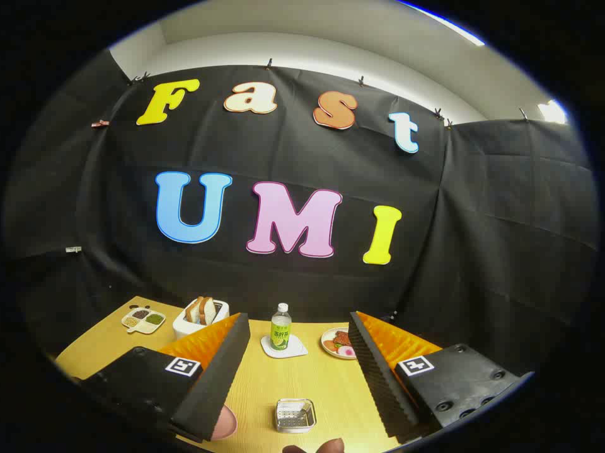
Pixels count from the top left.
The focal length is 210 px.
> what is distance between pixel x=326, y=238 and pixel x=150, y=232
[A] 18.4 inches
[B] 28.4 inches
[B] 28.4 inches
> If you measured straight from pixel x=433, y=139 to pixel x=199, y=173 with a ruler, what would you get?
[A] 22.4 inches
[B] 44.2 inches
[B] 44.2 inches
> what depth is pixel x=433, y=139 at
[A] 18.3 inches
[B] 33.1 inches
[B] 33.1 inches
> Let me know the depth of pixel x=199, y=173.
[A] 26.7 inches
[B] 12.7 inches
[A] 26.7 inches
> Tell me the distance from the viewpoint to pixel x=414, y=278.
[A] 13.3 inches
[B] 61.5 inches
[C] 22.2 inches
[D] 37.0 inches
[D] 37.0 inches
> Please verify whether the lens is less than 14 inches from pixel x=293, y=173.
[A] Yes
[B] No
[B] No
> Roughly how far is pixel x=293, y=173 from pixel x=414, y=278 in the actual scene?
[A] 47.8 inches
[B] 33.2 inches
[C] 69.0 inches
[B] 33.2 inches
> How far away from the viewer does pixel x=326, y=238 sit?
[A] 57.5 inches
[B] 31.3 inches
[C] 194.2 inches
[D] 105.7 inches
[B] 31.3 inches
